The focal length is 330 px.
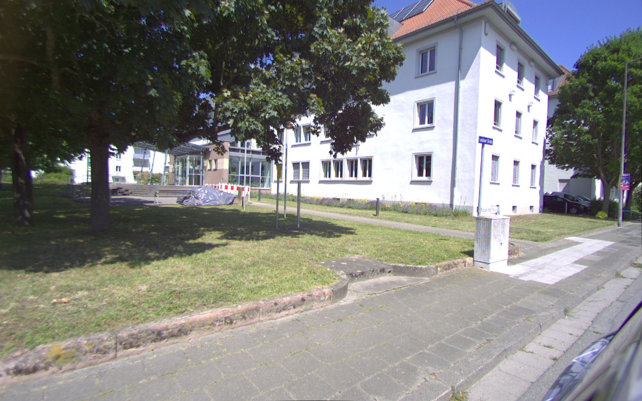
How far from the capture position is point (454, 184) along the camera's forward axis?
1801cm

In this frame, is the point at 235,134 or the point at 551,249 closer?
the point at 235,134

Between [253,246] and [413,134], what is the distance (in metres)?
16.0

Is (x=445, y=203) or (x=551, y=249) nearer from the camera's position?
(x=551, y=249)

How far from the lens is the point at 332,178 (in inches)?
995

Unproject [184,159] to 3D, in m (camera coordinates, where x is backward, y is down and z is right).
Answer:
(-31.28, -3.33, -12.44)

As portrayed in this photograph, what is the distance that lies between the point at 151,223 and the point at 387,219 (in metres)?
9.68

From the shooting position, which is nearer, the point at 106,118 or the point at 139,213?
the point at 106,118

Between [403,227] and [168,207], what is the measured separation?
11324 millimetres

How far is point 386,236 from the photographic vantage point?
844cm

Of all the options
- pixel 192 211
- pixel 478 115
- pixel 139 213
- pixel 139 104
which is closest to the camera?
pixel 139 104

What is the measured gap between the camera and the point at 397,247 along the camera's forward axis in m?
6.85

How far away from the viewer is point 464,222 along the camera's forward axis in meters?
14.2

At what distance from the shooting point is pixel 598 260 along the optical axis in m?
7.73

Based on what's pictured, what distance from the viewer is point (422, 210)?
57.6ft

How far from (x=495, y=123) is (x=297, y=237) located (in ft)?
50.9

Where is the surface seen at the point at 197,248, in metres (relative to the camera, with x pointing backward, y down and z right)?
(-6.14, 0.92, -2.20)

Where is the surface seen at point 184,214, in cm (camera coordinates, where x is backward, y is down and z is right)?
(-1386, 72, -550)

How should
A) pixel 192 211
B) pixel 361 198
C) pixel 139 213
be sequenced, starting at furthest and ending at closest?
pixel 361 198 > pixel 192 211 > pixel 139 213

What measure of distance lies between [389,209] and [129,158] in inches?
2931

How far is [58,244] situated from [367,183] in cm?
1813

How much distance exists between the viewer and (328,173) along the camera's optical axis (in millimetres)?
25948

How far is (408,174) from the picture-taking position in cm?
2027
